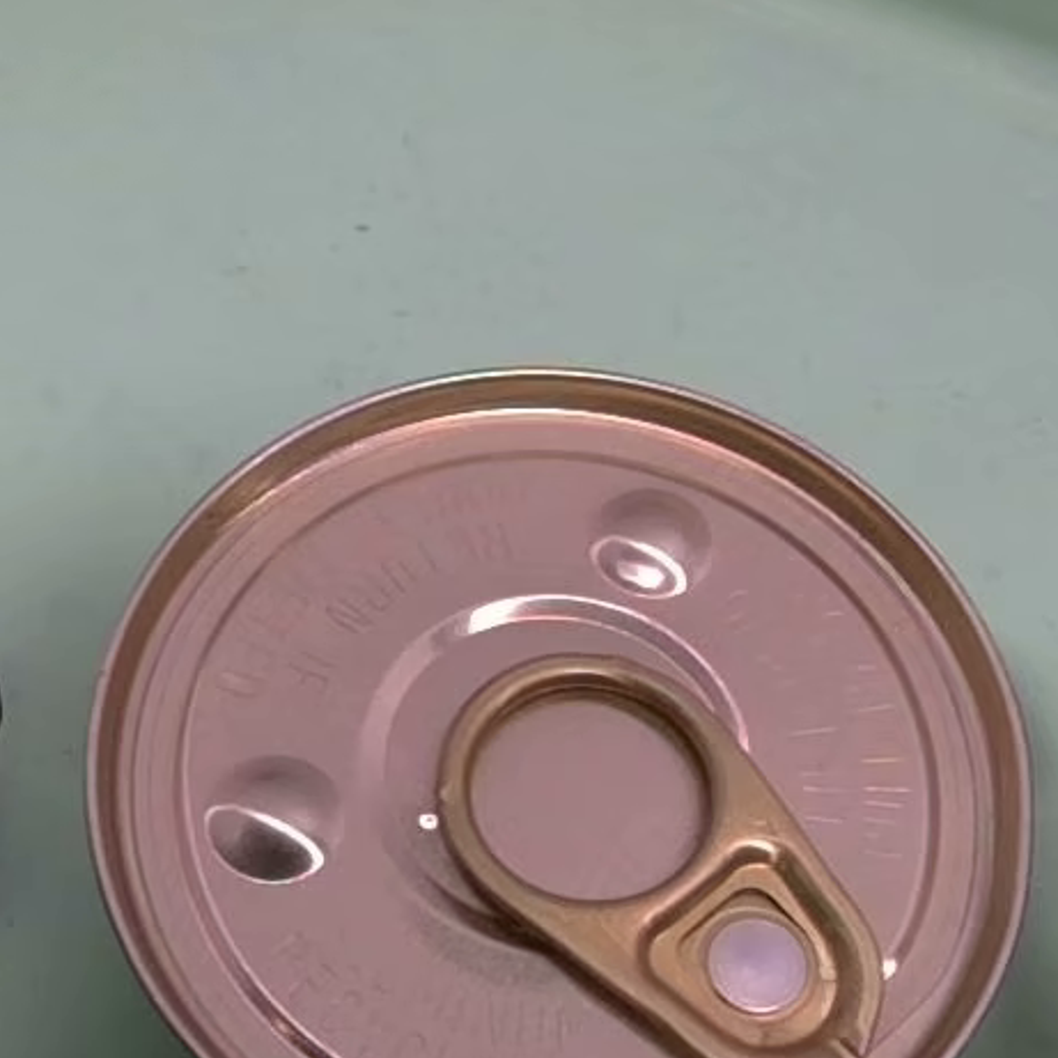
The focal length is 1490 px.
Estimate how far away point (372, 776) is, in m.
0.106
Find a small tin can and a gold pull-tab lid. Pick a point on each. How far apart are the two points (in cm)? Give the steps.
Small tin can: at (565, 744), depth ≈ 10.8 cm
Gold pull-tab lid: at (728, 958), depth ≈ 10.1 cm
Difference in the image plane ≈ 1.8 cm
Depth difference = 10.8 - 10.1 = 0.7 cm
Total distance = √(difference in the image plane² + depth difference²) = √(1.8² + 0.7²) = 1.9 cm
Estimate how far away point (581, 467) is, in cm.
11.7
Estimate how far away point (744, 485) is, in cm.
11.7
